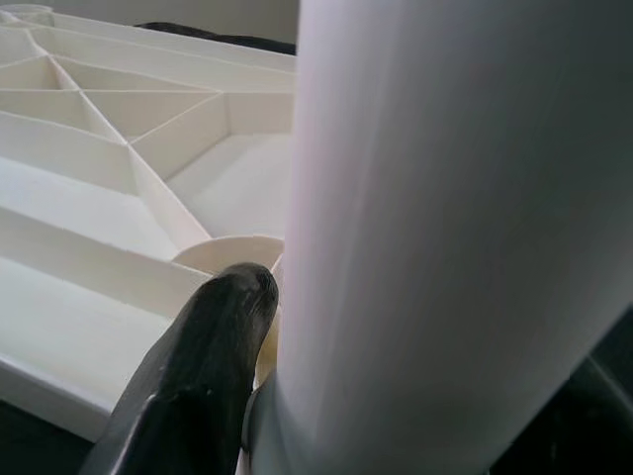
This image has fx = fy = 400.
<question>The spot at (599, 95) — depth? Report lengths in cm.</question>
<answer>Depth: 4.0 cm.</answer>
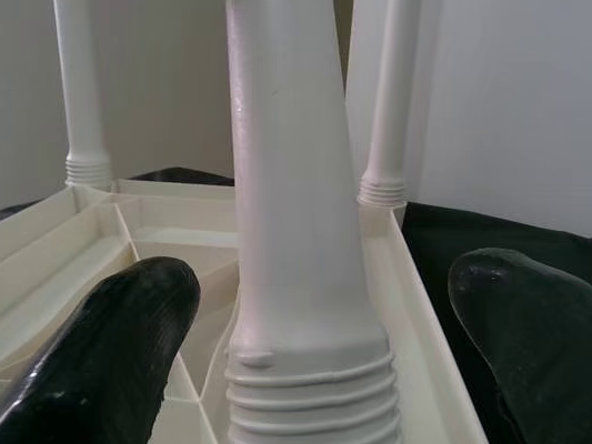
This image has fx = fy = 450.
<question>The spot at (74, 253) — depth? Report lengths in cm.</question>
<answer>Depth: 40.1 cm.</answer>
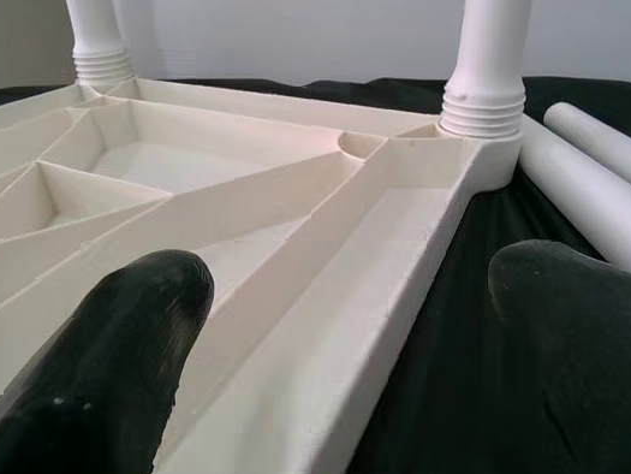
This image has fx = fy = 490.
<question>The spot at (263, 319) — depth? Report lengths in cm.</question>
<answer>Depth: 18.2 cm.</answer>
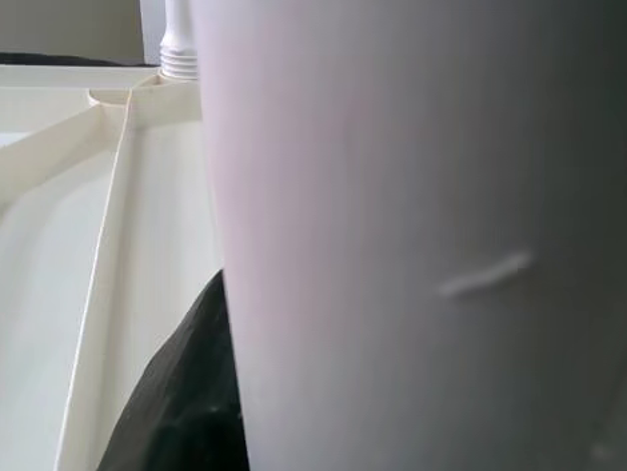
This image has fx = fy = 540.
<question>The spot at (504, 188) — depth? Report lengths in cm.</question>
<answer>Depth: 4.6 cm.</answer>
